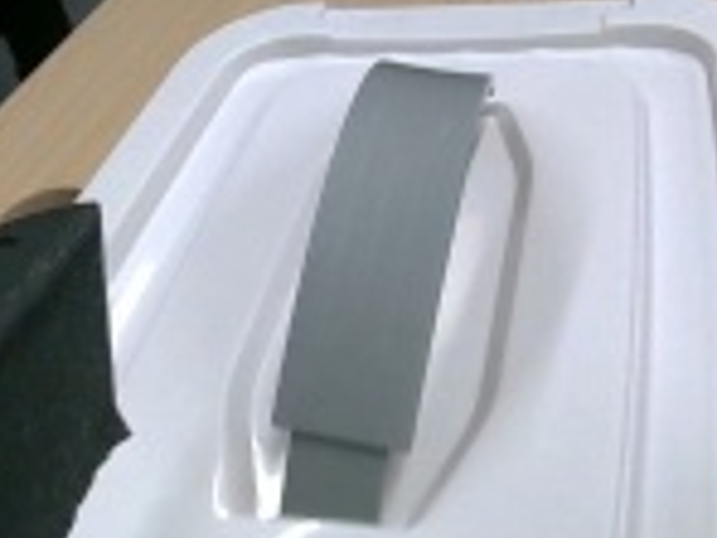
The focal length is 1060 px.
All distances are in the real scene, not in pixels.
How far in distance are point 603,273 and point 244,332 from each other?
0.074 metres

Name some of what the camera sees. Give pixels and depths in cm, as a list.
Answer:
- handle (385, 220): 18.4 cm

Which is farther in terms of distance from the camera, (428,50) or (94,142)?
(94,142)

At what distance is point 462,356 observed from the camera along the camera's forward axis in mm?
201

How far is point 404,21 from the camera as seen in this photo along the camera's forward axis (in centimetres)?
31.3

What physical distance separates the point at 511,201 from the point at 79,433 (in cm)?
15.3

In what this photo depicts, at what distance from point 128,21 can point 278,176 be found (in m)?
0.416

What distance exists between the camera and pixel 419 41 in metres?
0.304

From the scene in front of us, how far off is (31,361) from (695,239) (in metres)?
0.172

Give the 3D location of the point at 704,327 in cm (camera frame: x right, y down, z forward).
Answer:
(6.8, 1.1, 20.4)

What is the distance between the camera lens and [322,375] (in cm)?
17.8

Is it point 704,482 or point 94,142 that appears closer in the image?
point 704,482

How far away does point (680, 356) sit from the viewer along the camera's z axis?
0.200m

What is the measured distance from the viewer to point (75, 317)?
92 millimetres

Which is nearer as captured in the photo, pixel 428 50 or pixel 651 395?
pixel 651 395

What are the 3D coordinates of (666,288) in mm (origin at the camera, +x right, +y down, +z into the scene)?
(63, 4, 213)

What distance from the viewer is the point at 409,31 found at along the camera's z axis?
308 millimetres

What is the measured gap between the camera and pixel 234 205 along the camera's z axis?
25.2 centimetres
